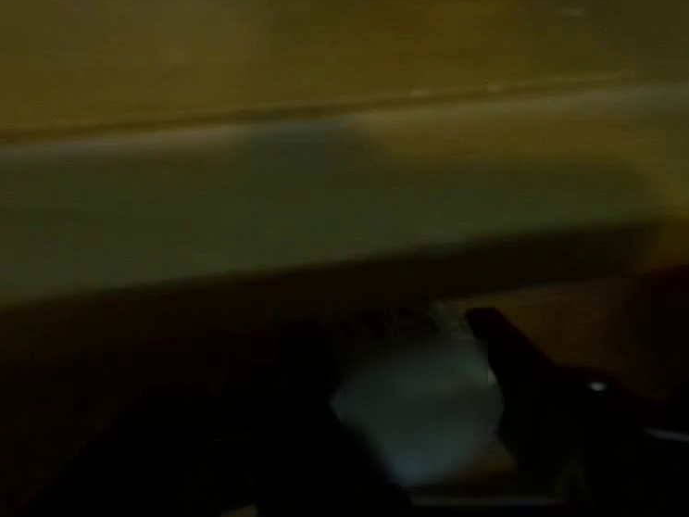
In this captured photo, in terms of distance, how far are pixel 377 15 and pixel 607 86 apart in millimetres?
42

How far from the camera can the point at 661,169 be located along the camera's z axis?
0.107 metres

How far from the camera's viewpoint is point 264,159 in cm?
9.4

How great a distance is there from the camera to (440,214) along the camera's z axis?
0.308 feet

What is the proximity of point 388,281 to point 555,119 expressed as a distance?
41 mm

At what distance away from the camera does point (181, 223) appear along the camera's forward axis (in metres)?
0.085

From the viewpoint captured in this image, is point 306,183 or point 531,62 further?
point 531,62

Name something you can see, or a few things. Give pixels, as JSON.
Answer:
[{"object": "can", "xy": [420, 413]}]

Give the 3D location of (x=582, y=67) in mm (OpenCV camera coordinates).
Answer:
(39, -32, 119)

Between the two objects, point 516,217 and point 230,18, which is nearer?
point 516,217

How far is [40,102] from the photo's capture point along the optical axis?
0.094m

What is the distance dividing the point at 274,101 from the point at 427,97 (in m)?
0.024

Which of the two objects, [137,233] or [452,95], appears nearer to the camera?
[137,233]

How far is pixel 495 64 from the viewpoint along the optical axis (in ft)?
0.382

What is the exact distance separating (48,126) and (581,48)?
9.1 cm

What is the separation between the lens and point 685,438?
119 millimetres

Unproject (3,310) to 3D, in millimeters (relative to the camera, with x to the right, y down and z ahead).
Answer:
(-39, 6, 75)

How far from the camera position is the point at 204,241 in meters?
0.084
